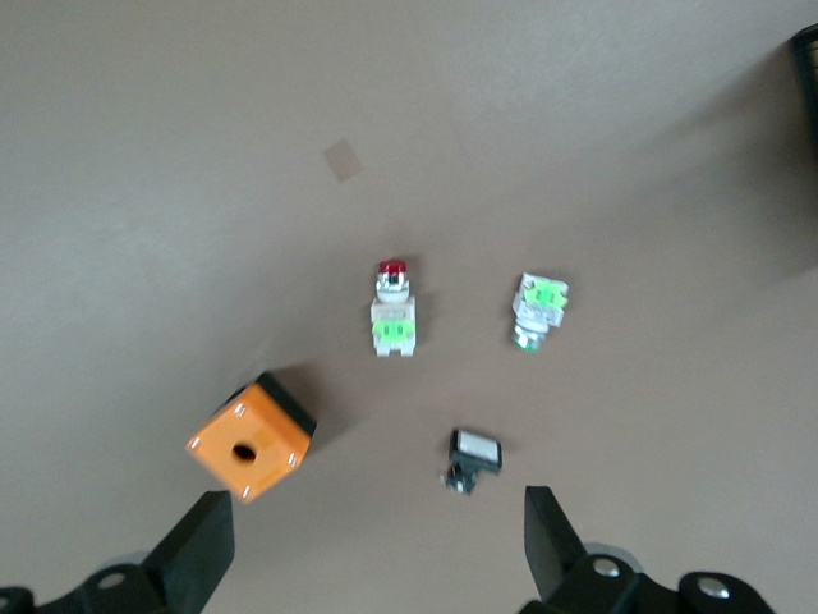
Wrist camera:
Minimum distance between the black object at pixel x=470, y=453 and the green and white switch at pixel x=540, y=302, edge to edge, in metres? 0.099
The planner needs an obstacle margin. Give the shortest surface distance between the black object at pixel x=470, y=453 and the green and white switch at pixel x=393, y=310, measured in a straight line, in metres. 0.091
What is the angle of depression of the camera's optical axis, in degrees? 72
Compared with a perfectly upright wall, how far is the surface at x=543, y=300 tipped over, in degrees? 82
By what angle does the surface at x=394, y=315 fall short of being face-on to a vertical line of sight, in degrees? 2
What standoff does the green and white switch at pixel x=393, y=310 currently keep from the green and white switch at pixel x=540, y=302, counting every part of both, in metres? 0.082
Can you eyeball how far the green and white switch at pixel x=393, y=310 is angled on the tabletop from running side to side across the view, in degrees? 90
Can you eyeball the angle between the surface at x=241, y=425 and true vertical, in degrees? 88
